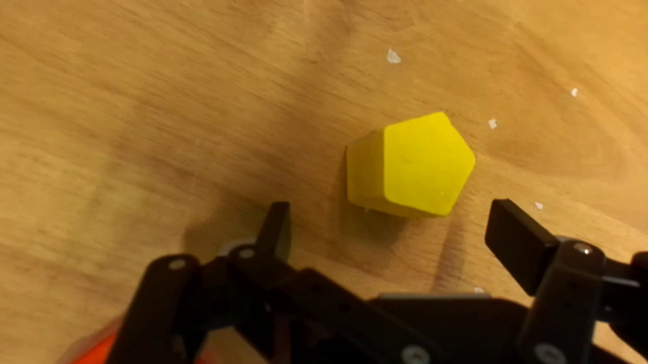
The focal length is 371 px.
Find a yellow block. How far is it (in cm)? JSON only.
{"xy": [425, 165], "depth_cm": 13.9}
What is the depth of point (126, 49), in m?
0.158
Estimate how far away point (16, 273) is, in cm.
14.2
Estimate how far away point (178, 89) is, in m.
0.162
